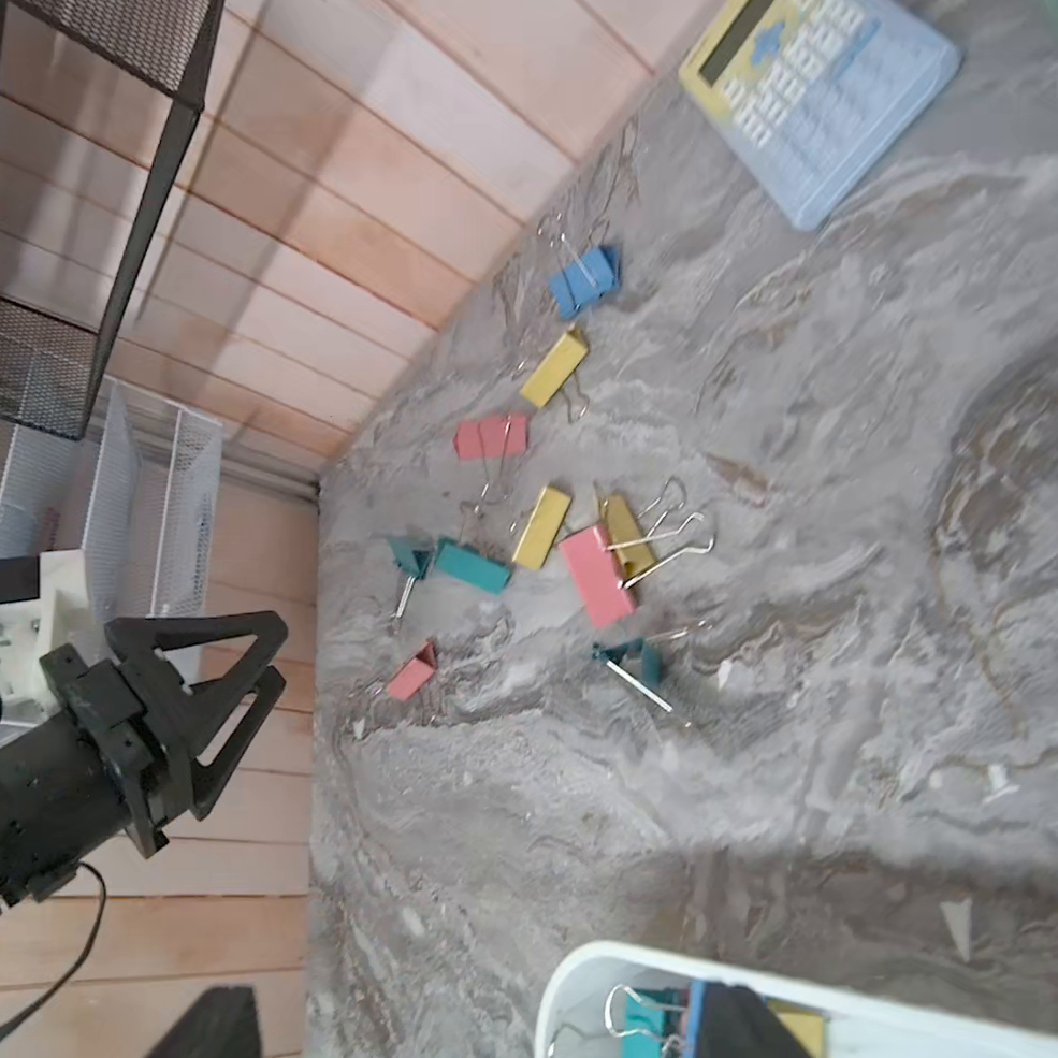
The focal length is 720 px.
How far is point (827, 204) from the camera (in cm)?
34.7
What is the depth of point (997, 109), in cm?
29.6
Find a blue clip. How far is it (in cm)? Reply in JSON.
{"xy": [583, 283], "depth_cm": 48.7}
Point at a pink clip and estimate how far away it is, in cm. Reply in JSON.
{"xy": [598, 574], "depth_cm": 41.1}
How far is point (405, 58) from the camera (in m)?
0.509
